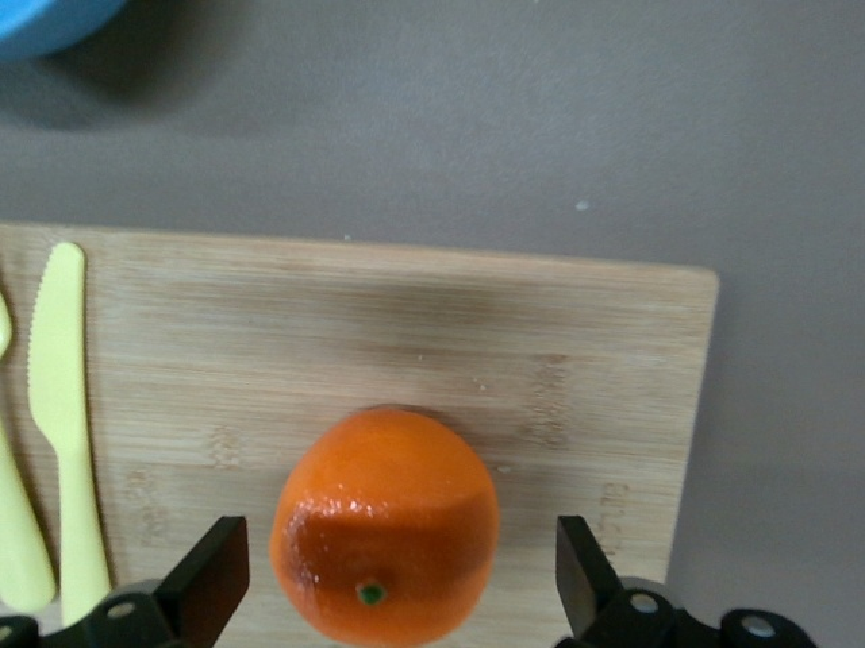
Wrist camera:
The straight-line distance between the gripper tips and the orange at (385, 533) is 1.6 centimeters.
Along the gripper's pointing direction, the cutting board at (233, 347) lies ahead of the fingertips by 3.4 centimeters.
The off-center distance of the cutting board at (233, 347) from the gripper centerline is 6.5 centimeters left.
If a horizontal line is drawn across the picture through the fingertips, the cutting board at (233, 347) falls above it.
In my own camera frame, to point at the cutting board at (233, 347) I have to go up.
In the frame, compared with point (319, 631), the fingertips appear higher.
